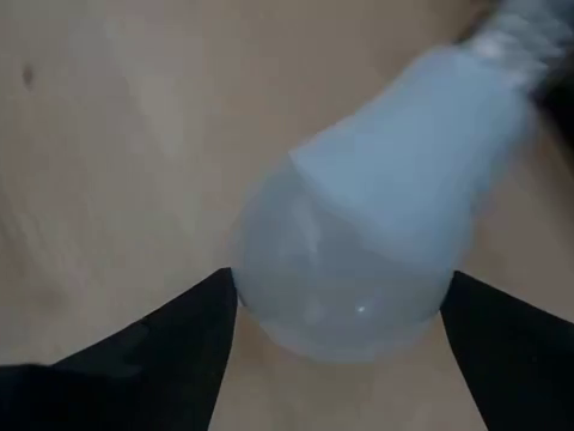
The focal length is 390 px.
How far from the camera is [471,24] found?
0.13 metres

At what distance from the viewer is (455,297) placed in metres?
0.10

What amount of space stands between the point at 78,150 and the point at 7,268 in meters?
0.05

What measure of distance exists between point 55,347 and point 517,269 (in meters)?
0.16

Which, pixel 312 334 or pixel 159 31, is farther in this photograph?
pixel 159 31

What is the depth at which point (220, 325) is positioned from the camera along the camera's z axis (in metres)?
0.09

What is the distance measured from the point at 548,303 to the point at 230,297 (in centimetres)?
10.0

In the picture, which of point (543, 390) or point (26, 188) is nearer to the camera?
point (543, 390)

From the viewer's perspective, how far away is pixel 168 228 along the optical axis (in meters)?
0.14

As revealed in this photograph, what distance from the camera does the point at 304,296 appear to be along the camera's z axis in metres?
0.12

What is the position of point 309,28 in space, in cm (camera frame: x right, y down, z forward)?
(0.8, -6.7, 13.8)

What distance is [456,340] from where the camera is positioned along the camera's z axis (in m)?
0.10

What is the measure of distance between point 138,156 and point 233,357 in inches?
3.04

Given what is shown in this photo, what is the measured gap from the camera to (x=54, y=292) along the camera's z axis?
0.14m

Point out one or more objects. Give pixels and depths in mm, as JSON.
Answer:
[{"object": "lightbulb", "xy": [358, 240], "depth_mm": 120}, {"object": "pale wooden table", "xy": [95, 156], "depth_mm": 141}]

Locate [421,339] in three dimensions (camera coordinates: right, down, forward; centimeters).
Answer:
(4.3, 4.0, 12.3)

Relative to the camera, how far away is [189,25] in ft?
0.47

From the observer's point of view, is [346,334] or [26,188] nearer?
[346,334]
